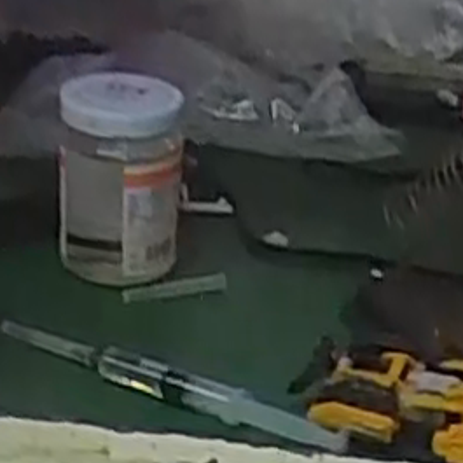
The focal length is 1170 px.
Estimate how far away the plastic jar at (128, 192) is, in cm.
59.8
